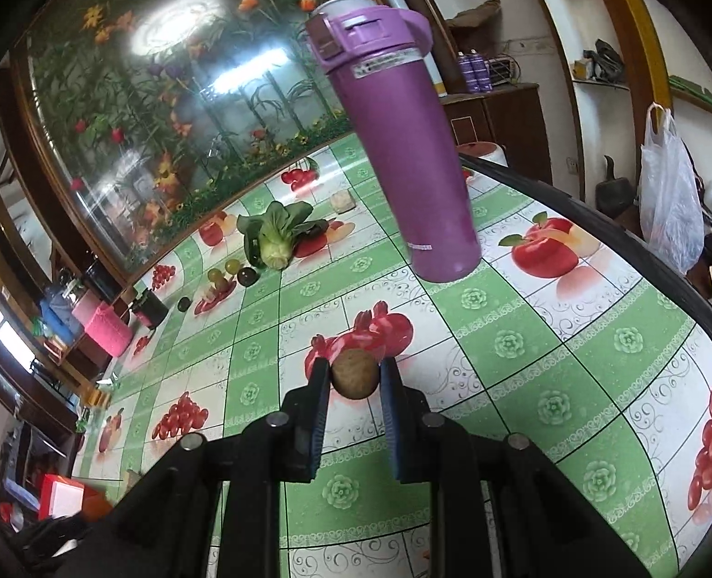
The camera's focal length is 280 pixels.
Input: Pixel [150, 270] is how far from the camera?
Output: 0.539 meters
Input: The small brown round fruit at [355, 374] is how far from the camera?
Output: 0.108 meters
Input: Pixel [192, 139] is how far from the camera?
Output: 0.983 meters
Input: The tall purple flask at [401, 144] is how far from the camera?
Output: 0.155 meters
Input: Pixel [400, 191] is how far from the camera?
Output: 0.182 meters
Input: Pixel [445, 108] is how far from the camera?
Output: 1.067 meters
